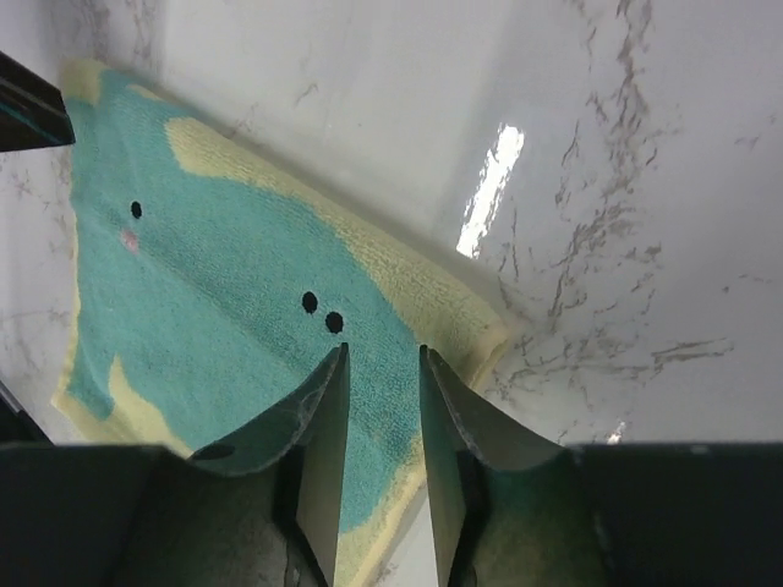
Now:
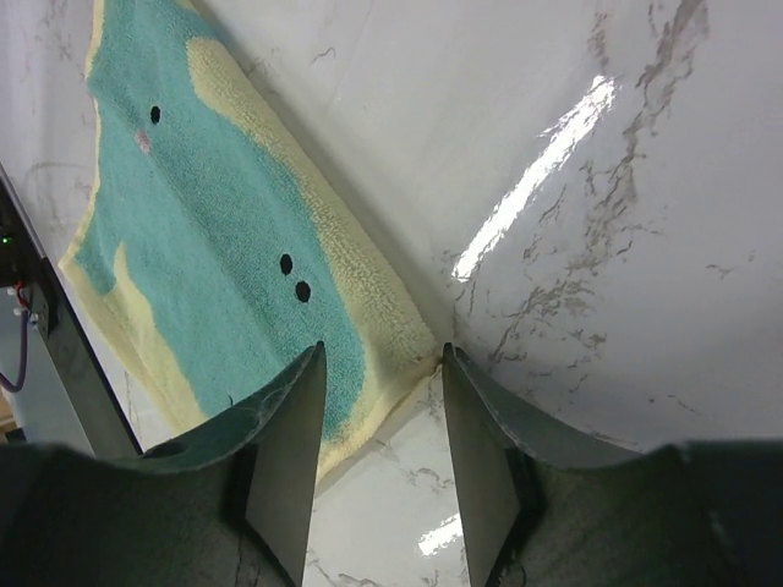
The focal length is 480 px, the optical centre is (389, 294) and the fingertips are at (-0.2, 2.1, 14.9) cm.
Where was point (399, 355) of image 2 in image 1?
[466, 329]
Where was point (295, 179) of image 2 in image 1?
[309, 206]
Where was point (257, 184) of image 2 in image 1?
[264, 231]
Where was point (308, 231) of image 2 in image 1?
[337, 249]
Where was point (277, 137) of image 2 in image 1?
[278, 177]
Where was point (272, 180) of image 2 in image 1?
[285, 215]
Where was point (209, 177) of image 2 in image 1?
[208, 248]
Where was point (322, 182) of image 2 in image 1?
[333, 205]
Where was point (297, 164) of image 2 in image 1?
[306, 194]
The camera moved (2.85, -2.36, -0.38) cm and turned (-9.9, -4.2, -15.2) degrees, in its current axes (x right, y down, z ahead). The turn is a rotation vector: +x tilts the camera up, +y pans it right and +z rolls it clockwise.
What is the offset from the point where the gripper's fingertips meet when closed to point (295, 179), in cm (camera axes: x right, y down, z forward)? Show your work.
Same point in image 1: (309, 206)
Lens distortion: small
Without the rotation = (309, 206) rotated by (9.9, 4.2, 15.2) degrees = (379, 104)
Disparity in x = 379 - 295 = 84 px
Pixels from centre = 379 - 389 = -10 px
Depth = (focal length * move right - pixels from centre * move ahead) / disparity = (480 * 2.85 - (-10) * (-0.38)) / 84 = (1368 - 3.8) / 84 = 1364.2 / 84 = 16.2 cm
Right of the camera = (x - centre x) * depth / focal length = (295 - 389) * 16.2 / 480 = -3.2 cm
Down from the camera = (y - centre y) * depth / focal length = (179 - 294) * 16.2 / 480 = -3.9 cm
Offset = (right, down, depth) - fingertips = (-3.2, -3.9, 16.2) - (-0.2, 2.1, 14.9) = (-3.0, -6.0, 1.3) cm
Would the fingertips close on that exact spot? no
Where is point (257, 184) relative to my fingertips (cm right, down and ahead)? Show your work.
Same point in image 1: (264, 231)
Lens distortion: small
Without the rotation = (264, 231) rotated by (9.9, 4.2, 15.2) degrees = (328, 119)
Disparity in x = 328 - 257 = 71 px
Pixels from centre = 328 - 389 = -61 px
Depth = (focal length * move right - pixels from centre * move ahead) / disparity = (480 * 2.85 - (-61) * (-0.38)) / 71 = (1368 - 23.18) / 71 = 1344.82 / 71 = 18.9 cm
Right of the camera = (x - centre x) * depth / focal length = (257 - 389) * 18.9 / 480 = -5.2 cm
Down from the camera = (y - centre y) * depth / focal length = (184 - 294) * 18.9 / 480 = -4.3 cm
Offset = (right, down, depth) - fingertips = (-5.2, -4.3, 18.9) - (-0.2, 2.1, 14.9) = (-5.0, -6.4, 4.0) cm
Would the fingertips close on that exact spot? no
